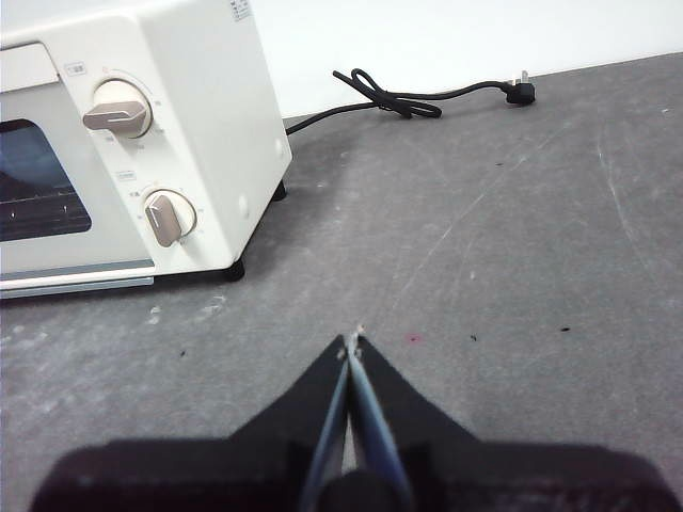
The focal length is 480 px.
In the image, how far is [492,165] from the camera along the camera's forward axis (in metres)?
0.486

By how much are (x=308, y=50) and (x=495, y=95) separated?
10.88 inches

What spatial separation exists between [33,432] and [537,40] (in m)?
0.722

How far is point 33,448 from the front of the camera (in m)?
0.283

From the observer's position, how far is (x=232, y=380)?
300mm

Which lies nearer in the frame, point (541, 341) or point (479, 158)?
point (541, 341)

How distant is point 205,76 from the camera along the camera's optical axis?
0.338 metres

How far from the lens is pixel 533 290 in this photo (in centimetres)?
31.7

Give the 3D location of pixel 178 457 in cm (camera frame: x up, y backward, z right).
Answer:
(-2.3, -5.4, -1.9)

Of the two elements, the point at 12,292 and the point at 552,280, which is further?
the point at 12,292

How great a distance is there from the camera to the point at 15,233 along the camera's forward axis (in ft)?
1.220

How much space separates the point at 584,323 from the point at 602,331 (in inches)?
0.42

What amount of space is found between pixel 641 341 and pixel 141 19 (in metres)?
0.332

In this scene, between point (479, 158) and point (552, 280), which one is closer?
point (552, 280)

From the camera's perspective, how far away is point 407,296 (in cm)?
33.8

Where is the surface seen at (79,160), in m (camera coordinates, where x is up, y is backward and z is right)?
(0.063, -0.325, -0.182)

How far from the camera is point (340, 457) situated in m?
0.113
